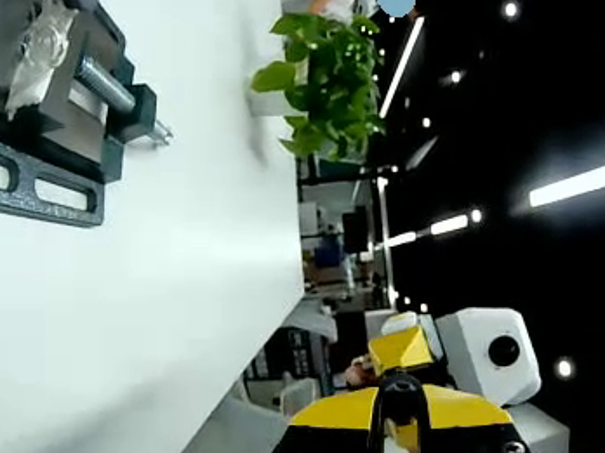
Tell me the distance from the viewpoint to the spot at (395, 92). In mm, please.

5787 mm.

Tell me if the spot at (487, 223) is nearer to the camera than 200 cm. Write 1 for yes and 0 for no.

0

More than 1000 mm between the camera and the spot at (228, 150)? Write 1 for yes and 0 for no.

0

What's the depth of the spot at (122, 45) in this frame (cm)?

22 cm.

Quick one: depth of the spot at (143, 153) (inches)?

12 in.

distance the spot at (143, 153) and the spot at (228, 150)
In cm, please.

31 cm.

